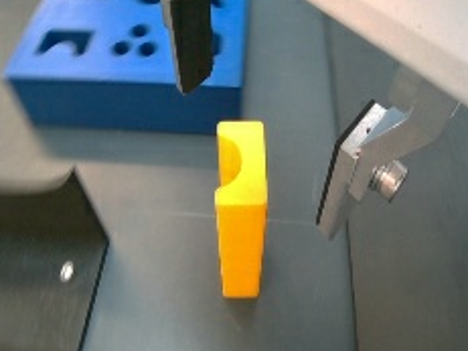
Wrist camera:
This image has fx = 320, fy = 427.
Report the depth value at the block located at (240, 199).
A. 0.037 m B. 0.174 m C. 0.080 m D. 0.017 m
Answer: B
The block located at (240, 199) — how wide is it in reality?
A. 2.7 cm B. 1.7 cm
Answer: A
